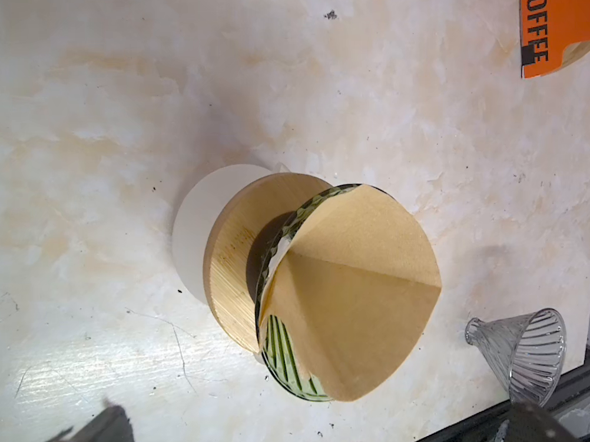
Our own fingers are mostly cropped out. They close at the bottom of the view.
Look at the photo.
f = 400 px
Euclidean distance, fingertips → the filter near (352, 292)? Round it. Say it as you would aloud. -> thirteen centimetres
